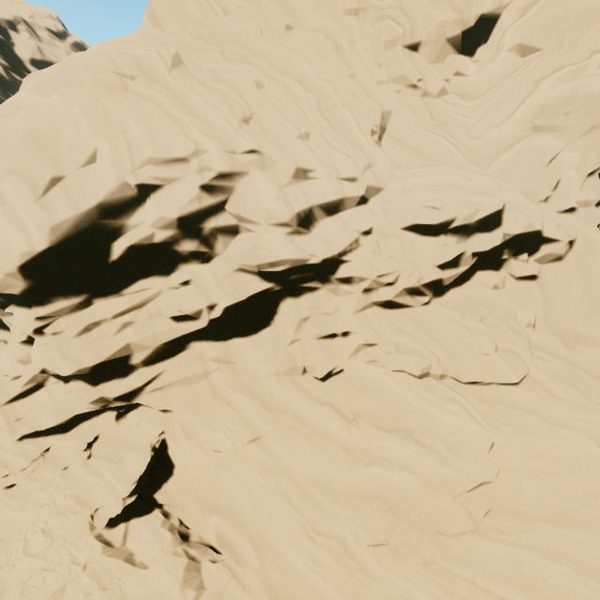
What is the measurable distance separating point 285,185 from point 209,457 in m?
11.5

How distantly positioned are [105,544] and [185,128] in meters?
15.4

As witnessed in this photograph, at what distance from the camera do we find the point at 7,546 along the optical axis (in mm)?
10883

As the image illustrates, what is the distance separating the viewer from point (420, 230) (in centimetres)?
1312

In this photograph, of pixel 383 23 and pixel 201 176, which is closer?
pixel 201 176

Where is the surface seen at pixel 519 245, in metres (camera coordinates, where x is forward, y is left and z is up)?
(12.84, -9.41, 2.35)

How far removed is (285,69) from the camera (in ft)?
46.8

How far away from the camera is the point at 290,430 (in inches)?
508

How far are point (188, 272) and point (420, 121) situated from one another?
46.2ft

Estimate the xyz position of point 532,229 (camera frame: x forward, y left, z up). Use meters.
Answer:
(12.05, -9.32, 2.84)

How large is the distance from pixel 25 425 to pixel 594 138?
27827 millimetres

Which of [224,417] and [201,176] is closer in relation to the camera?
[201,176]

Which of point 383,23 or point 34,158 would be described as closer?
point 34,158

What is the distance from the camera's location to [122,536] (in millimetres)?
11672

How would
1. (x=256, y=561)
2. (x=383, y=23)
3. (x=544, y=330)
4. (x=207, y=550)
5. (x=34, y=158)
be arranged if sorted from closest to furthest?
(x=34, y=158) → (x=256, y=561) → (x=207, y=550) → (x=544, y=330) → (x=383, y=23)

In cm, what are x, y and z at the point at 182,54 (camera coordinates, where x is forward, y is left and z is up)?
(1218, 478, 995)

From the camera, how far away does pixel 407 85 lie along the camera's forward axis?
1591cm

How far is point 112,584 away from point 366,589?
8.46 meters

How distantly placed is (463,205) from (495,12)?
483 inches

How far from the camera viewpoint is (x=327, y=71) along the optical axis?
14.8 m

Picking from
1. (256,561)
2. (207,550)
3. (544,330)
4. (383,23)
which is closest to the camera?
(256,561)

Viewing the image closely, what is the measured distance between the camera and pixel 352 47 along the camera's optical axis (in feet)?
52.5

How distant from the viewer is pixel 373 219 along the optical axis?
12.9m
